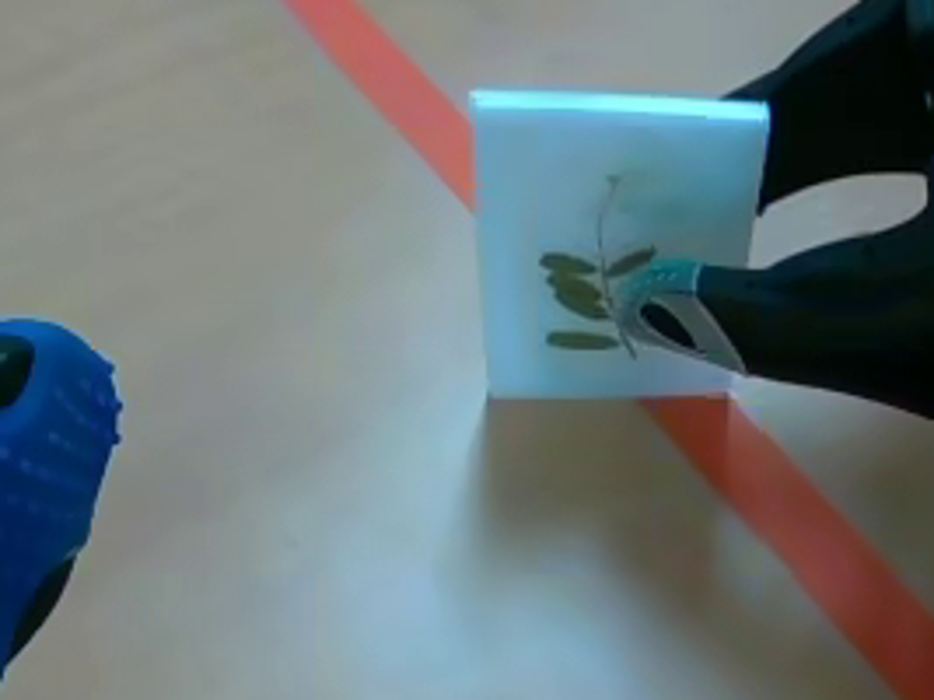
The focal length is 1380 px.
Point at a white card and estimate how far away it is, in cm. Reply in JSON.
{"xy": [596, 187], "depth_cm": 28.0}
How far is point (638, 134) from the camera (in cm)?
27.0
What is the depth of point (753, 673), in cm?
29.5
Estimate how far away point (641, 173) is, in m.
0.277
